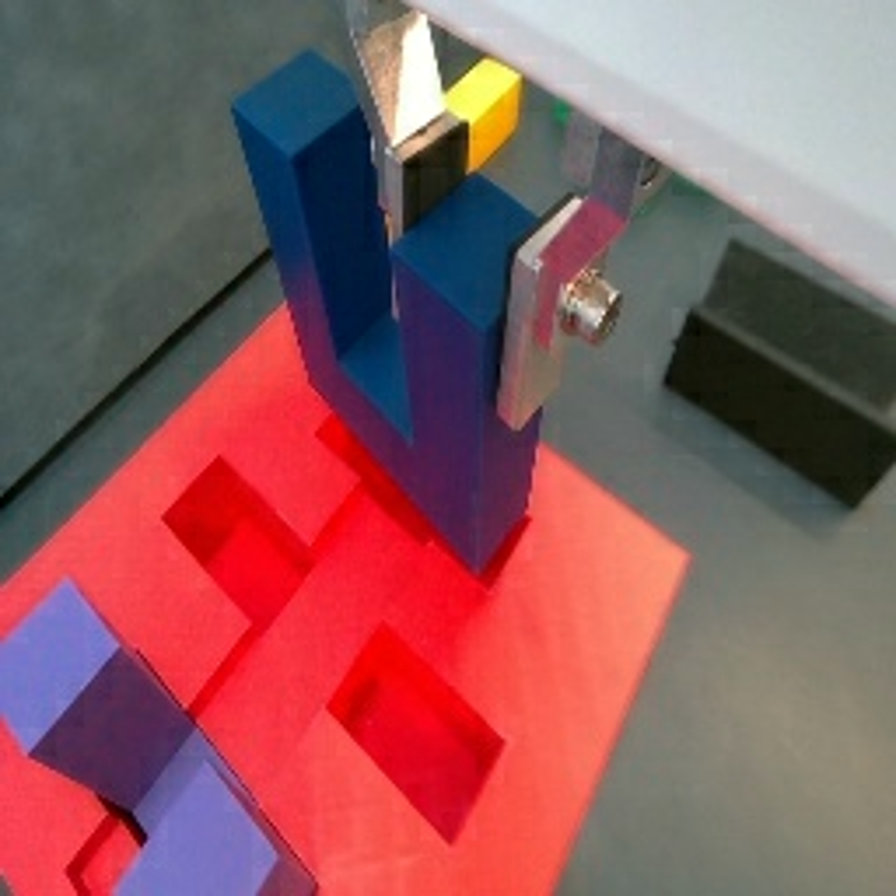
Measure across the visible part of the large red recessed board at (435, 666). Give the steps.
Real span ≈ 22.9 cm
Edge pixels: (151, 438), (593, 793)
Apparent span = √((593 - 151)² + (793 - 438)²) = 567 px
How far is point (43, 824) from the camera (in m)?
0.190
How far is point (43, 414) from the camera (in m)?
0.321
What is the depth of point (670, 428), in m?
0.336
